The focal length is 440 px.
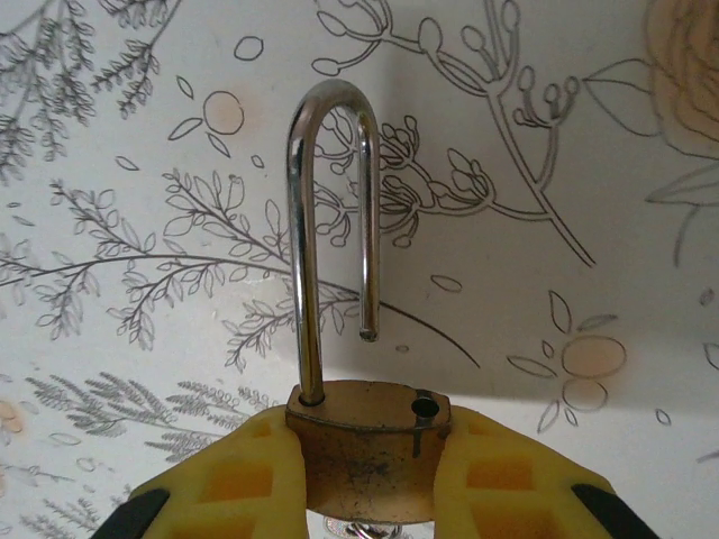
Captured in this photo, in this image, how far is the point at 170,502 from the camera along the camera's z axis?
0.202 ft

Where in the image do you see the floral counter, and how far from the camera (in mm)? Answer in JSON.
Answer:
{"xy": [539, 168], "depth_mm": 82}

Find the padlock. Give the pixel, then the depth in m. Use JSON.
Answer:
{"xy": [365, 450], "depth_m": 0.080}

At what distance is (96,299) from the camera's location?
0.117 m

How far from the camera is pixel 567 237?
86 mm

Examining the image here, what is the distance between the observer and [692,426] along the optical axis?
0.095 m

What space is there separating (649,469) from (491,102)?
92 mm

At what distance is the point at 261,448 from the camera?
75mm

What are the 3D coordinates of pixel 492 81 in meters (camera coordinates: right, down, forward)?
(0.023, -0.034, 0.078)

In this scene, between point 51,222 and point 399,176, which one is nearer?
point 399,176

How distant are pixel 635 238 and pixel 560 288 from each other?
0.017 m

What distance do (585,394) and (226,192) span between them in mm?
92

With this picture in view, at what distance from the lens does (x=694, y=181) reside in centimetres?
7.8

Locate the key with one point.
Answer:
(360, 526)

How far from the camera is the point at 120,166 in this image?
100 millimetres

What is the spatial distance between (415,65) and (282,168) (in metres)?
0.034

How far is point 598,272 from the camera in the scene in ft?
0.286

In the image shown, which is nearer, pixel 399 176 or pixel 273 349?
pixel 399 176

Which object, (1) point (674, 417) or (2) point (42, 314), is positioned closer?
(1) point (674, 417)

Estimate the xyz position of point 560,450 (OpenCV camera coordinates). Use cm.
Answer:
(4.8, 4.4, 10.5)
